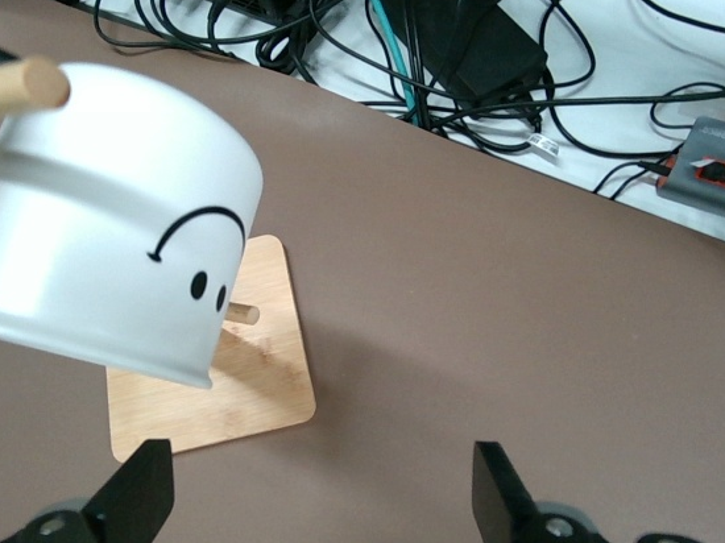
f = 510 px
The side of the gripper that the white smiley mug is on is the left.
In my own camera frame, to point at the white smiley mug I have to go up.
